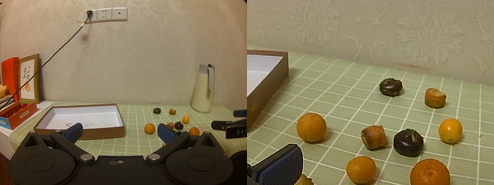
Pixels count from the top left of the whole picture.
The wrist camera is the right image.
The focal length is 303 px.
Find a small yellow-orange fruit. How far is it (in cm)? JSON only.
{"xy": [450, 130], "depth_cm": 39.9}
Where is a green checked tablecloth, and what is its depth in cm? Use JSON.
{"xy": [484, 159], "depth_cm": 38.2}
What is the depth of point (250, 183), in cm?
7.6
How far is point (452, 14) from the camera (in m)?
0.589
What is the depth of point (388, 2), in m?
0.609
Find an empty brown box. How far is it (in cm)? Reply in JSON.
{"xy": [249, 108], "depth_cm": 38.9}
